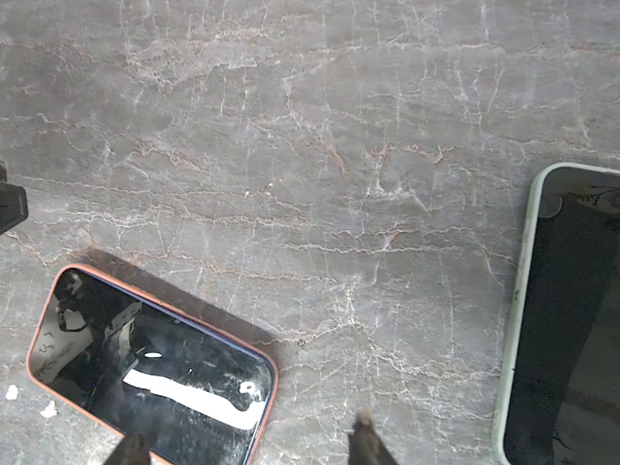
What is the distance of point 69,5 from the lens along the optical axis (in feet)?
0.924

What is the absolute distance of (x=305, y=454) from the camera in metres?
0.228

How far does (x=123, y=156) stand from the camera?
0.260 m

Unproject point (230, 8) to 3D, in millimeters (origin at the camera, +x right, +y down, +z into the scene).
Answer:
(-57, -147, 274)

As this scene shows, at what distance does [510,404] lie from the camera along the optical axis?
0.722ft

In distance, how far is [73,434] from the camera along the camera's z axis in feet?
0.766

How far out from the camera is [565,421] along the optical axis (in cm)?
21.8

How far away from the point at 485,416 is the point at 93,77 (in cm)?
31.6

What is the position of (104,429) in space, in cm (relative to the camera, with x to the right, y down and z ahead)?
(-12.7, 11.4, 23.4)

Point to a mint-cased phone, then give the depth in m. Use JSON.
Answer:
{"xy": [598, 336], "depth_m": 0.224}

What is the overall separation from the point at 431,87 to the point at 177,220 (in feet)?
0.573

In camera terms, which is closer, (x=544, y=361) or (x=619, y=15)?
(x=544, y=361)

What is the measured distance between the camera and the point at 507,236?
243 mm

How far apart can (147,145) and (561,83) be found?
253 mm

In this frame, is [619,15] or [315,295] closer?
[315,295]

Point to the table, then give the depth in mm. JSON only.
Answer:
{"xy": [277, 65], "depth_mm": 265}

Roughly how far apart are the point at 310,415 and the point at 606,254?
169 mm

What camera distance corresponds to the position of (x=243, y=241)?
248 millimetres

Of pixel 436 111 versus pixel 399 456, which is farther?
pixel 436 111
